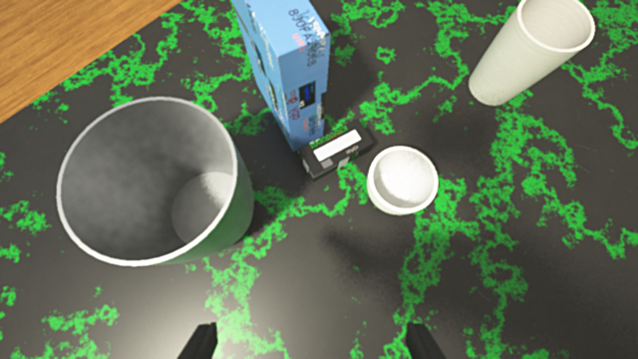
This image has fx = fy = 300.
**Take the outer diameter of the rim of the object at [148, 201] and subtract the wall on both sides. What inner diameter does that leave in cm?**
Approximately 9.4 centimetres.

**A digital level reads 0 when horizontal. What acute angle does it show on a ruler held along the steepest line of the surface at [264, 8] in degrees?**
Approximately 0°.

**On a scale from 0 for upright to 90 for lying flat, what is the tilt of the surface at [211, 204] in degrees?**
Approximately 90°.

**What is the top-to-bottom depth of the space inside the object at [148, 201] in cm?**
Approximately 10.8 centimetres.

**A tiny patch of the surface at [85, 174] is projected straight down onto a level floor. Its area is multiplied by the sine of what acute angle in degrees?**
Approximately 1°.

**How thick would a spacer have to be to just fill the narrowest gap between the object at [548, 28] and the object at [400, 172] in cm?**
Approximately 10.8 centimetres.

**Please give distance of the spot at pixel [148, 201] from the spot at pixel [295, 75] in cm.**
Approximately 16.0 centimetres.

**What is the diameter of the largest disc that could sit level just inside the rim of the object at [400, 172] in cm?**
Approximately 5.1 centimetres.

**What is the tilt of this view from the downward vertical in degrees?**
Approximately 16°.

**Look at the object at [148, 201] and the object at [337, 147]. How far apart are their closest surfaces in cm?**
Approximately 5.2 centimetres.

